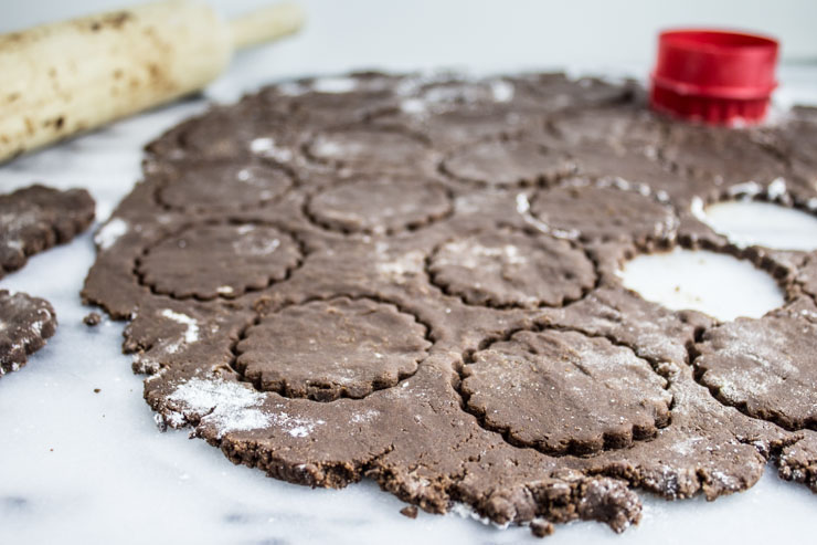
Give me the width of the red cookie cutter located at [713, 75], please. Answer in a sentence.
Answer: Measured across, the red cookie cutter located at [713, 75] comes to 2.4 inches.
